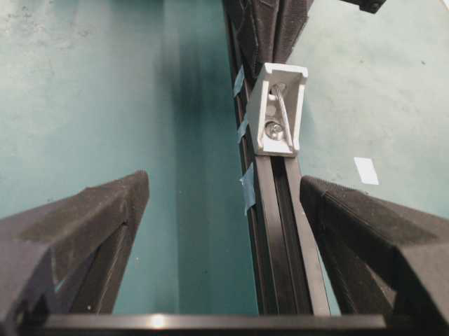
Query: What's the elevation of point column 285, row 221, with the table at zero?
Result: About 3.2 centimetres
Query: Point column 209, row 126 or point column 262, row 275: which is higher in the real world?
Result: Point column 262, row 275
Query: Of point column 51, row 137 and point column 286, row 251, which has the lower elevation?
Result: Point column 51, row 137
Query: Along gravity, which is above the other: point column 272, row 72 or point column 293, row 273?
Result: Point column 272, row 72
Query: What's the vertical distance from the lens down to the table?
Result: About 17.6 centimetres
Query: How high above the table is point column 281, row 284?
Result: About 3.5 centimetres
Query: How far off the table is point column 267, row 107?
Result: About 4.3 centimetres
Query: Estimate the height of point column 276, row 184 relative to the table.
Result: About 3.2 centimetres
